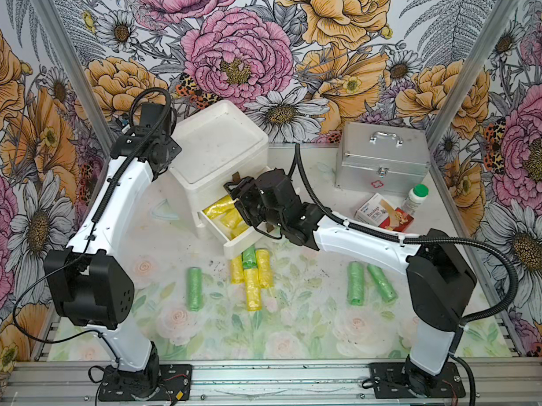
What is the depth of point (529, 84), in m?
0.822
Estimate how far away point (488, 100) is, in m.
0.971
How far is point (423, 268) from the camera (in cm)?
46.9
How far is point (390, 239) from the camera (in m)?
0.529
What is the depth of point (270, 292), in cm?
89.0
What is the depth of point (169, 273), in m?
0.930
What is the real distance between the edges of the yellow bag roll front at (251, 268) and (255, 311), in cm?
10.9
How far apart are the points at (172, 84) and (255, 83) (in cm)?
26.7
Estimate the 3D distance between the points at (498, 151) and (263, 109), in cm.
70.6
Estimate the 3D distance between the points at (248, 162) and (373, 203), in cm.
42.3
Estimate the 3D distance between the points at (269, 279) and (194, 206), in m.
0.279
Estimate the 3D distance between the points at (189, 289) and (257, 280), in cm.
18.0
